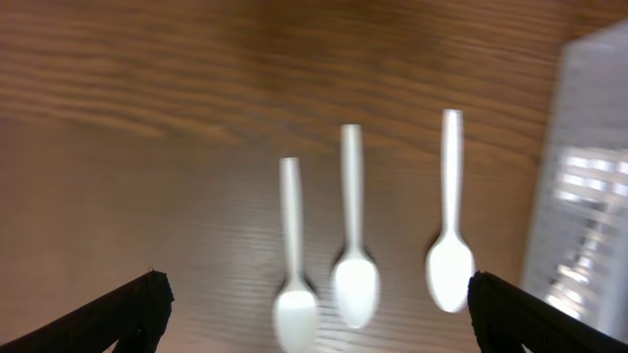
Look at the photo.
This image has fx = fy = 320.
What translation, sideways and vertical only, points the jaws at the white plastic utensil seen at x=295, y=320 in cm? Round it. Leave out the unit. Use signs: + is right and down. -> [-2, +15]
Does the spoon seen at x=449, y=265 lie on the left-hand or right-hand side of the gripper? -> right
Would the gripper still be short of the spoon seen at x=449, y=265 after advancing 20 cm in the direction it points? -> No
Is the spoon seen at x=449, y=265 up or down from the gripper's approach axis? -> down
